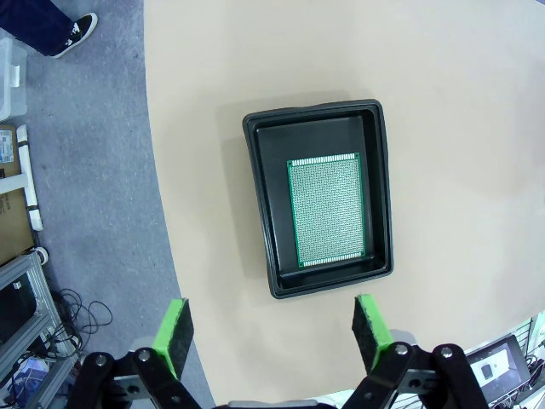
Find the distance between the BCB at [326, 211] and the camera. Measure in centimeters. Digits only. 32.7
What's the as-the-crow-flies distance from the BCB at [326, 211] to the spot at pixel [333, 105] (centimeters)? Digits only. 11.3
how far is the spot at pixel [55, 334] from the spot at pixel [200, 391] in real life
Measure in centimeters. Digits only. 77.9
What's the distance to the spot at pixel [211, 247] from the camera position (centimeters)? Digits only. 32.6
